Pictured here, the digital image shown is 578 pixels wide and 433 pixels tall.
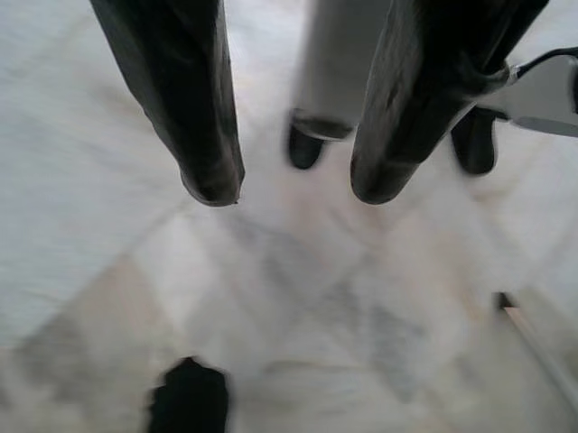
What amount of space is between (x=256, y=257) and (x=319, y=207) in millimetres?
137

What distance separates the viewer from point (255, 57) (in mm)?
586

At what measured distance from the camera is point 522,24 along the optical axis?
0.244 feet

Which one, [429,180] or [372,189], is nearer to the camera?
[372,189]

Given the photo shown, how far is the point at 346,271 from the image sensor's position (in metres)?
0.618

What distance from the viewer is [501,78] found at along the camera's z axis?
79 millimetres

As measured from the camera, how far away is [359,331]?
633 mm

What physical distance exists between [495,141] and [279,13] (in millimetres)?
425

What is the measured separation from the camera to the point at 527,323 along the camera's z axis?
687 mm

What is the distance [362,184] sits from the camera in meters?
0.099

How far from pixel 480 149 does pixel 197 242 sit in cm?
50.3

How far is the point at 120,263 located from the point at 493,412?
2.623 ft

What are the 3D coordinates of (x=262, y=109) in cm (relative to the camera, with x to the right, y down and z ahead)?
(-4.6, -18.7, 59.3)

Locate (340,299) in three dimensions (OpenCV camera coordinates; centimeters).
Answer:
(8.8, 13.2, 62.1)

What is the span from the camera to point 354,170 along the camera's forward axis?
0.104 metres

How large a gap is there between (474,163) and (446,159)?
4.7cm

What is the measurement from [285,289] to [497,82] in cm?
55.4

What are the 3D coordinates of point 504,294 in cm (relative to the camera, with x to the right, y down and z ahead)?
(39.8, 13.3, 66.1)

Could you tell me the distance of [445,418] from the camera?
0.727m

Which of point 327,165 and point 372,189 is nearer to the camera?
point 372,189
